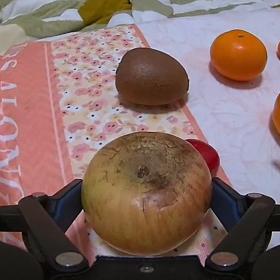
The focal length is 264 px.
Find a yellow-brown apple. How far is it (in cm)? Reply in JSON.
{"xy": [145, 191], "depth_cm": 11.4}
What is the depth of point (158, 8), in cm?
62.9
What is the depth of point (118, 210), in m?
0.113
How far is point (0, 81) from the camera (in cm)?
23.3
